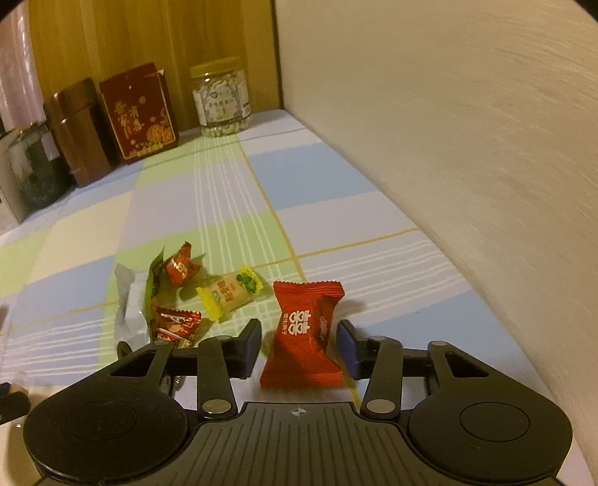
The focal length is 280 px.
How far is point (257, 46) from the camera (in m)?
0.44
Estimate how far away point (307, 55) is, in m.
0.36
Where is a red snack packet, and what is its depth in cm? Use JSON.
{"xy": [298, 362], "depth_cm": 14.6}
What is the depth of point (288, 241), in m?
0.24
